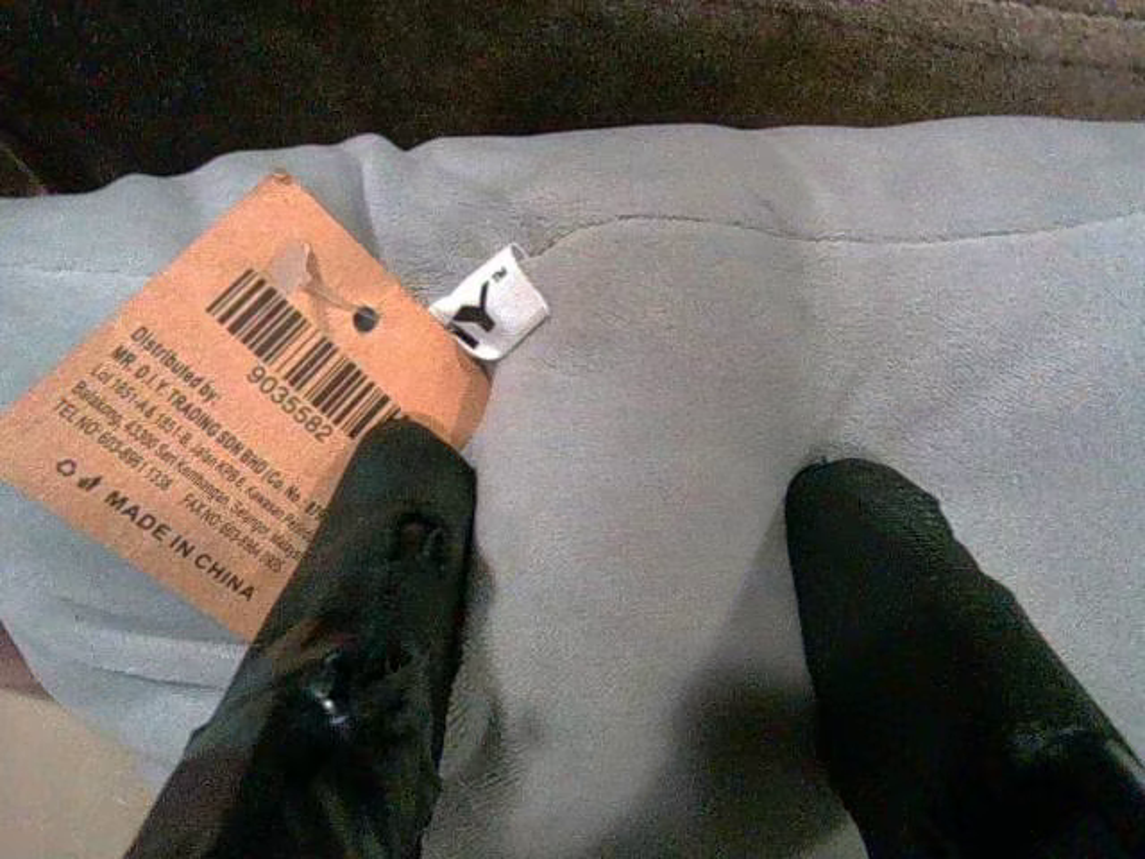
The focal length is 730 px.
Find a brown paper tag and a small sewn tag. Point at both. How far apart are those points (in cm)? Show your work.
Brown paper tag: pixel (192, 437), depth ≈ 8.8 cm
Small sewn tag: pixel (494, 308), depth ≈ 9.7 cm
Gap across the image ≈ 4.0 cm
Depth gap = 9.7 - 8.8 = 0.9 cm
Distance = √(gap across the image² + depth gap²) = √(4.0² + 0.9²) = 4.1 cm
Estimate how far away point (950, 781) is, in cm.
6.3
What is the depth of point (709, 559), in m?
0.090
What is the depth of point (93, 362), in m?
0.084
